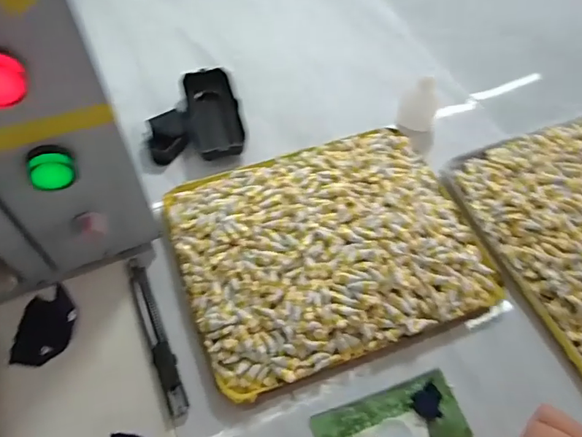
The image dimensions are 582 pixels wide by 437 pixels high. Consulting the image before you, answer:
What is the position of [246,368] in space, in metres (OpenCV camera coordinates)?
(-0.033, 0.111, 0.357)

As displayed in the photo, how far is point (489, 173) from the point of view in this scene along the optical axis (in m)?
0.448

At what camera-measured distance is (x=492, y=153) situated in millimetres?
474

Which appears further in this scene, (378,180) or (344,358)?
(378,180)

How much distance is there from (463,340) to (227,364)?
18.5 cm

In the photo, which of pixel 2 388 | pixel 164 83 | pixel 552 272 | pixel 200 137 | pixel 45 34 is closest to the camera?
pixel 45 34

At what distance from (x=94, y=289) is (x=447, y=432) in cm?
29.4

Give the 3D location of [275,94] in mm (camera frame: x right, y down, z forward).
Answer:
(-18, -137, 535)

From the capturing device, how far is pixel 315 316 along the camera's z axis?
14.34 inches

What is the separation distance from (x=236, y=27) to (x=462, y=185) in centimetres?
33.3

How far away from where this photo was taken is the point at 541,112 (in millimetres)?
553

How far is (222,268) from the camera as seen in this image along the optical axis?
15.27 inches

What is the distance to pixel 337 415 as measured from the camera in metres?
0.351

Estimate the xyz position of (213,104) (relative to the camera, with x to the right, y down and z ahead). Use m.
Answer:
(-0.082, -0.120, 0.506)

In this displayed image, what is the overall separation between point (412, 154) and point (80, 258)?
30.9cm

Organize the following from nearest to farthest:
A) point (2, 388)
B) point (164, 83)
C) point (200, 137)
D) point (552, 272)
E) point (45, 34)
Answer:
1. point (45, 34)
2. point (2, 388)
3. point (552, 272)
4. point (200, 137)
5. point (164, 83)

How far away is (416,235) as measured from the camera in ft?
1.318

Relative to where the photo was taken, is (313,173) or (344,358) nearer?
(344,358)

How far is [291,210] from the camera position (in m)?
0.412

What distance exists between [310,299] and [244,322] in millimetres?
53

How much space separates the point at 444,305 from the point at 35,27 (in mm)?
330

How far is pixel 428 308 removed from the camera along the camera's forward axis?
1.251 ft

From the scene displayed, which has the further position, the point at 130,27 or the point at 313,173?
the point at 130,27
